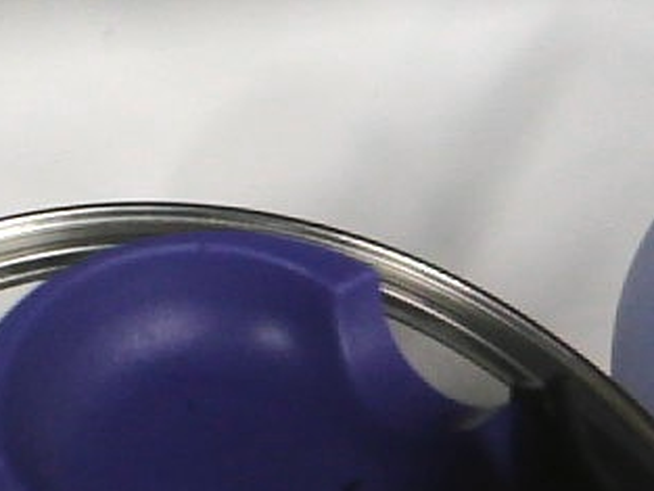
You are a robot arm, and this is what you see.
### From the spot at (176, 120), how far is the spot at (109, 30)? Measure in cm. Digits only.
4.4

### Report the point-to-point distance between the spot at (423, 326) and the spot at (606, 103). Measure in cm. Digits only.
28.1

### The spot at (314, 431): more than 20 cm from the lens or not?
no

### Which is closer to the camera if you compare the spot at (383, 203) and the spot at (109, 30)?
spot at (109, 30)

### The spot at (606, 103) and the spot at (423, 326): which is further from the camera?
spot at (606, 103)

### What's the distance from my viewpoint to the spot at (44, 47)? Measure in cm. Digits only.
33.2

